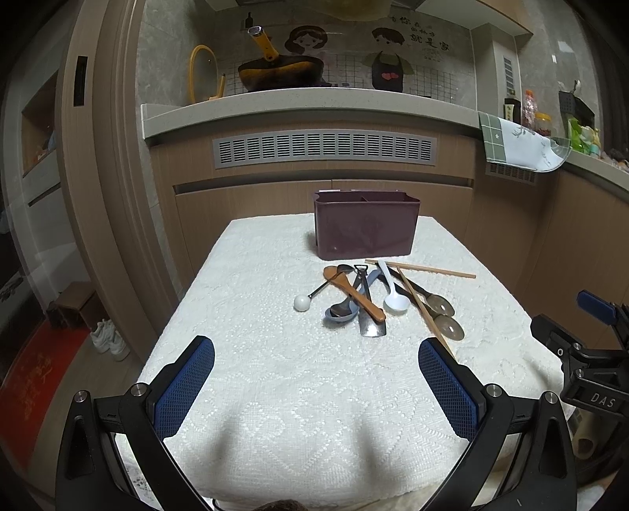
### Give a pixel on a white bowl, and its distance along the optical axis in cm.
no white bowl in this image

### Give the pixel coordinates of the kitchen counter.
(314, 98)

